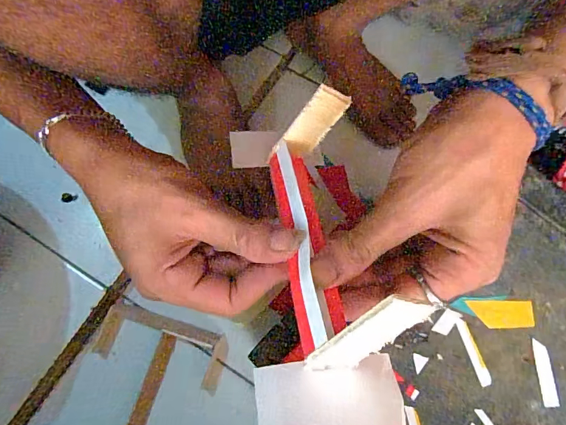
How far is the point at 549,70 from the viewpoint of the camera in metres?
0.175

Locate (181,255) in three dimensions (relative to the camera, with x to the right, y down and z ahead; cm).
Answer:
(-5.6, 2.4, 22.1)

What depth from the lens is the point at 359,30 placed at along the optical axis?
1.722ft

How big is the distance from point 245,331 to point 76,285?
0.213 m

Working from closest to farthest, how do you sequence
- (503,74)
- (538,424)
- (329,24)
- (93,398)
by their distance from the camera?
(503,74) < (538,424) < (93,398) < (329,24)

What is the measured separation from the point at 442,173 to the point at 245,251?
10.7 centimetres

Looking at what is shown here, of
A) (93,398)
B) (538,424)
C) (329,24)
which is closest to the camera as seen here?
(538,424)

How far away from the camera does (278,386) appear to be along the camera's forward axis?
0.175 meters

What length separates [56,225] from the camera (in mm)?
517

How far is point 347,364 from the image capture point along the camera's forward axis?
0.184 metres

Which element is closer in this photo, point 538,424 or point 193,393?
point 538,424

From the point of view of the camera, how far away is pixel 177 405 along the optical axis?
46.3 centimetres

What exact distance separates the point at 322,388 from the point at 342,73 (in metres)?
0.477

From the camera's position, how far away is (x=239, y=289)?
224mm

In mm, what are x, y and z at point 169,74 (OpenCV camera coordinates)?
(-100, -122, 354)

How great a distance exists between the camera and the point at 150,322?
18.87 inches

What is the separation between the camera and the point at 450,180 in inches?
7.18

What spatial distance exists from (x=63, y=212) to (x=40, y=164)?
69mm

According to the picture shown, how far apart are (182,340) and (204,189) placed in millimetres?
316

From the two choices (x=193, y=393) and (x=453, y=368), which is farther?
(x=193, y=393)

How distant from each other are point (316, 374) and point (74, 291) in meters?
0.408

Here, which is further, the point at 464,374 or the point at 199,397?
the point at 199,397

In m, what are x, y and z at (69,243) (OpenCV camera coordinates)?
(-0.268, 0.039, 0.506)
